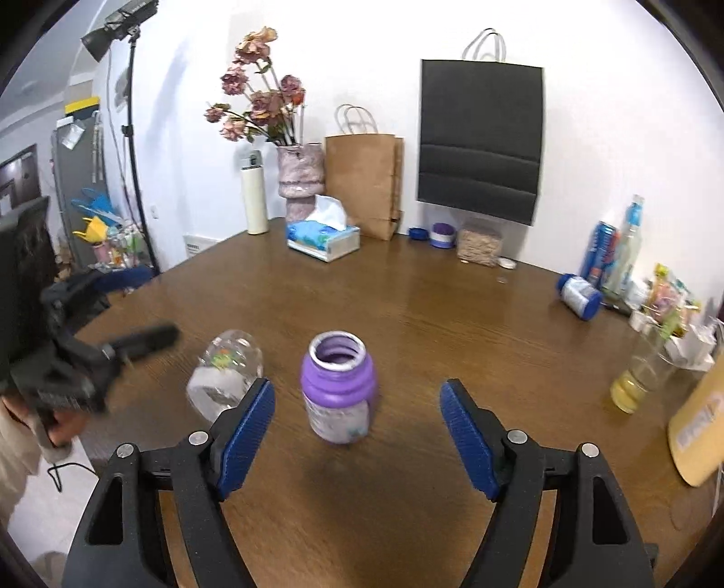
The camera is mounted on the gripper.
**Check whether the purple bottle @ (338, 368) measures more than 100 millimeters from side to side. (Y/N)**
N

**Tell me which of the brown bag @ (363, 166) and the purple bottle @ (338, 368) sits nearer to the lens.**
Comparing the brown bag @ (363, 166) with the purple bottle @ (338, 368), the nearer to the camera is the purple bottle.

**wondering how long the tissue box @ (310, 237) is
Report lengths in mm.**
The longest measurement of the tissue box @ (310, 237) is around 165 millimeters.

